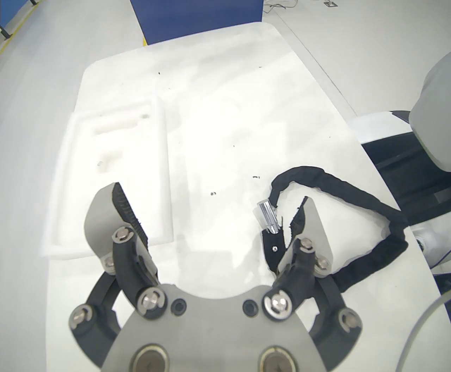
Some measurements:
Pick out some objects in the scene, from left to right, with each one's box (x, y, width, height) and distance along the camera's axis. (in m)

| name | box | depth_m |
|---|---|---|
| white foam tray | [41, 97, 132, 162] | 0.318 |
| black chain bike lock | [262, 166, 146, 127] | 0.215 |

